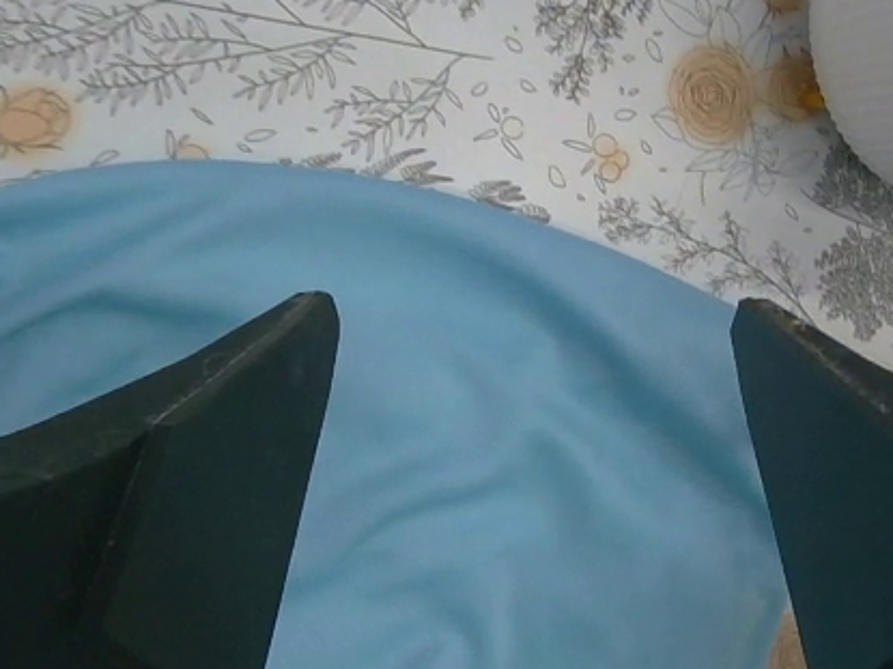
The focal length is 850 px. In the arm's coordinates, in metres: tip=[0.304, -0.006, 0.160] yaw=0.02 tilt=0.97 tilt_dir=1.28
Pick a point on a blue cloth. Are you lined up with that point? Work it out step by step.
Blue cloth: at (536, 545)
Going straight down, the gripper lands at: (370, 279)
Error right in the picture ≈ 0.057 m
Error up in the picture ≈ -0.092 m
Picture right, in the arm's axes = (cos(yaw), sin(yaw)) = (cos(0.02), sin(0.02)) = (1.000, 0.020)
Picture up, in the arm's axes = (-sin(yaw), cos(yaw)) = (-0.020, 1.000)
Move = error right × picture right + error up × picture up = 0.057 × (1.000, 0.020) + (-0.092) × (-0.020, 1.000) = (0.059, -0.091) m
Target = tip + move = (0.304, -0.006) + (0.059, -0.091) = (0.363, -0.097) m
Length of the move = √(0.059² + (-0.091)²) = 0.108 m
Lined up (within 0.02 m)? 0.108 ≥ 0.02, so no
